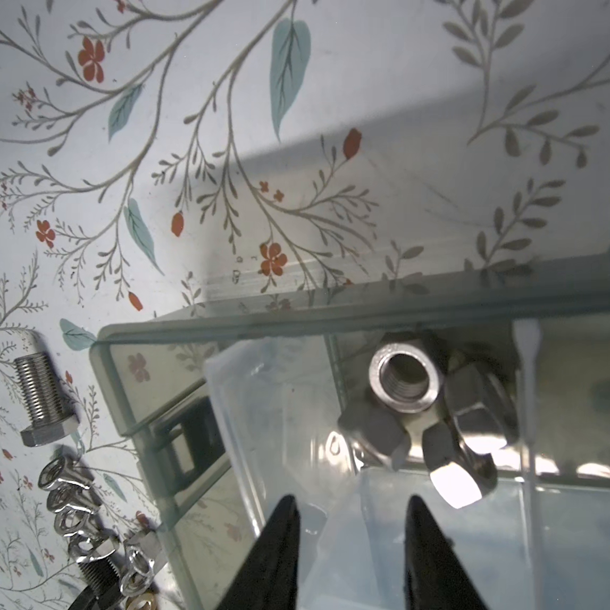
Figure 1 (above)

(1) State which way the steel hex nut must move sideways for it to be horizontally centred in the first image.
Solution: left
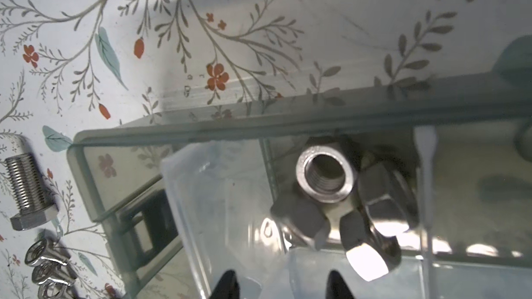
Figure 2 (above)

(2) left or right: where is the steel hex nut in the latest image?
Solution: right
